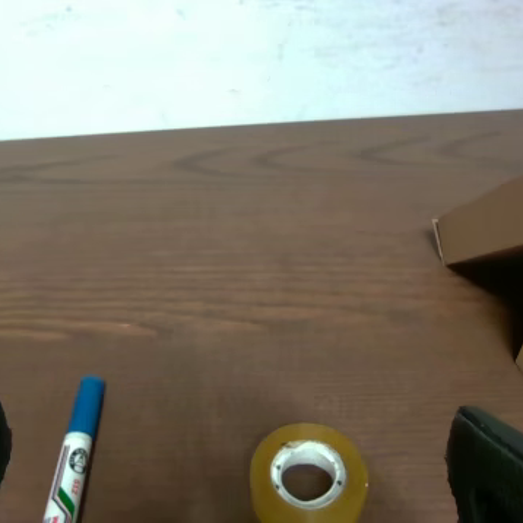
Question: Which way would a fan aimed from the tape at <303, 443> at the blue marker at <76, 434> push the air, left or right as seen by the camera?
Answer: Left

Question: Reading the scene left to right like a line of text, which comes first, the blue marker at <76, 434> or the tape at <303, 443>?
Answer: The blue marker

